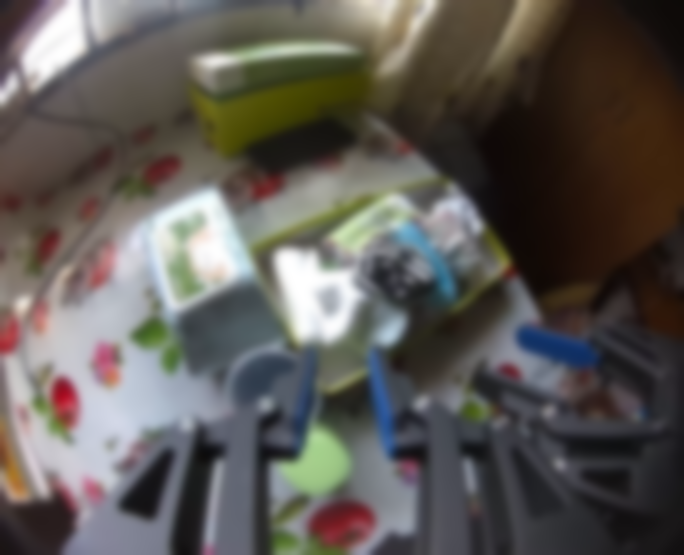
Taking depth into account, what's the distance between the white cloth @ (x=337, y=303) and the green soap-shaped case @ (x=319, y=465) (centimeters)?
12.9 centimeters
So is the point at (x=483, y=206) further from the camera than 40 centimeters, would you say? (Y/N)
Y
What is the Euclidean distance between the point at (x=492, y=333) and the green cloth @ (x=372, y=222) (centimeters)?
20.2 centimeters
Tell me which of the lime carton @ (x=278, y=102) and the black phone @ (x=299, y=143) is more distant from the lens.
the black phone
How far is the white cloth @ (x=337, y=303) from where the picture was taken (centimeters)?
21.5 centimeters
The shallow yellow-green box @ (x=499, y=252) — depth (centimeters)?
30.2 centimeters
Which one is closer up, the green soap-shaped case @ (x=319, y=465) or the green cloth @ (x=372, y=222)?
the green soap-shaped case
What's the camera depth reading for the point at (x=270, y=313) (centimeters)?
21.3 centimeters
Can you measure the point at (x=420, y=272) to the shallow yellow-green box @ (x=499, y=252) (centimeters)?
17.5 centimeters
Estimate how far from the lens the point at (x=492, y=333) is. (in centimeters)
28.8 centimeters
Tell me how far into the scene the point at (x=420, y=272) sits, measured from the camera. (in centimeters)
21.2 centimeters
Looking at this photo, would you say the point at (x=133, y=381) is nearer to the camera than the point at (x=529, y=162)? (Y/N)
Y
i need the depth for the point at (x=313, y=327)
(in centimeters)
22.0 centimeters
